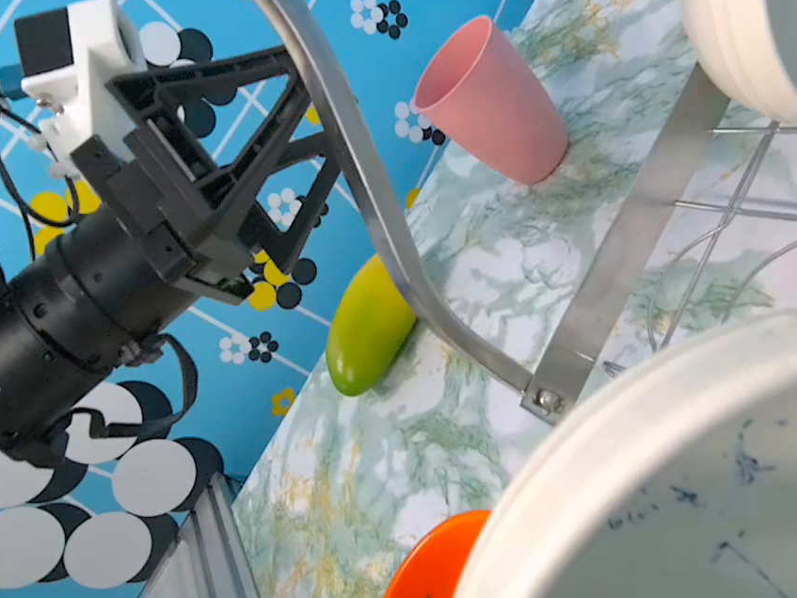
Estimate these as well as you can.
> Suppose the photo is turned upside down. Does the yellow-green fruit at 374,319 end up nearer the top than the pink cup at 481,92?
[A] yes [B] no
A
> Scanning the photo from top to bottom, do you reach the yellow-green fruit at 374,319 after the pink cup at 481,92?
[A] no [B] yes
B
